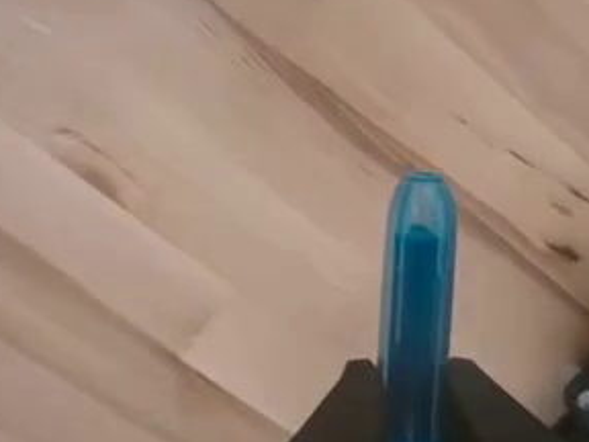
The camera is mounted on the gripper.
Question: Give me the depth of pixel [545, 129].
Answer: 26.9 cm

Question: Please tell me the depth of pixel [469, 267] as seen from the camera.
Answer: 29.0 cm

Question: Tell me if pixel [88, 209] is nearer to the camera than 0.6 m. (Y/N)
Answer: Y

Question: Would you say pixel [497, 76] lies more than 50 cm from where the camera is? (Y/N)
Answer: N

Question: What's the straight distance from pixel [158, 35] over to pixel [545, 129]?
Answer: 16.0 cm

